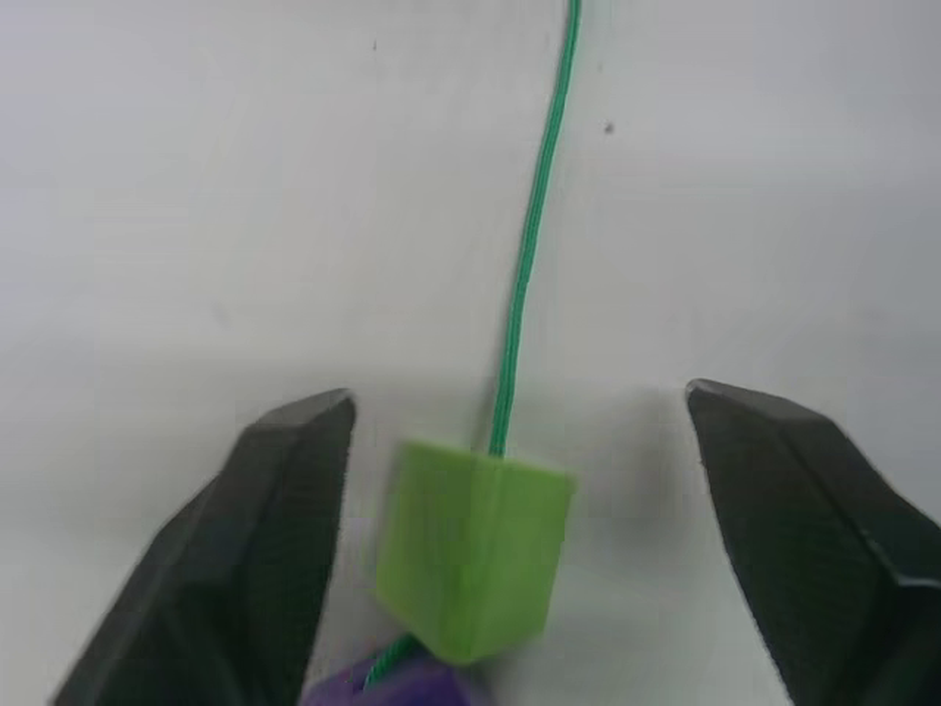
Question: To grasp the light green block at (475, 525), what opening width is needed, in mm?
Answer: 30 millimetres

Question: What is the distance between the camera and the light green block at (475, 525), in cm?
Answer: 8.5 centimetres

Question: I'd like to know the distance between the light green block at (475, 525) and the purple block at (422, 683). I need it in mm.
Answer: 24 millimetres

